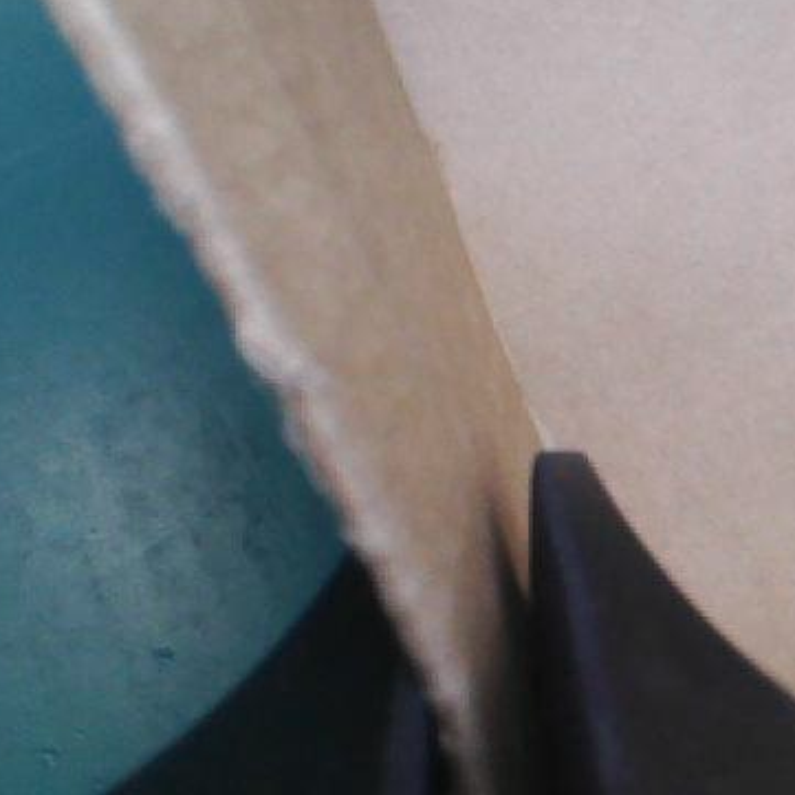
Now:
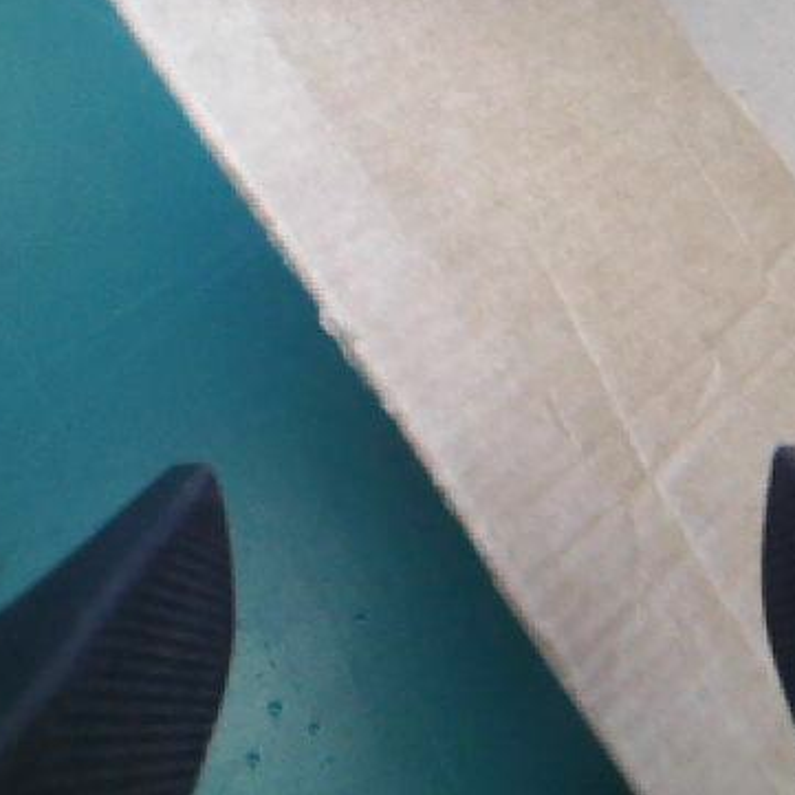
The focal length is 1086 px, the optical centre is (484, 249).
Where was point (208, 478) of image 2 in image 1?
on the gripper
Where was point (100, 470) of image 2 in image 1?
out of view
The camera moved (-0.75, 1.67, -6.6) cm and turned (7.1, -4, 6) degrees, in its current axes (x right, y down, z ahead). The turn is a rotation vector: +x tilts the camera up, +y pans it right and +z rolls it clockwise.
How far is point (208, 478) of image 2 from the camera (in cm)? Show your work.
In image 1: it moves with the camera, so can't triangulate
Depth by eye: about 11.2 cm
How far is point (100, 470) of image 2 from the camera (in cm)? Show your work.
In image 1: out of view, so can't triangulate
Depth by eye: about 26.8 cm
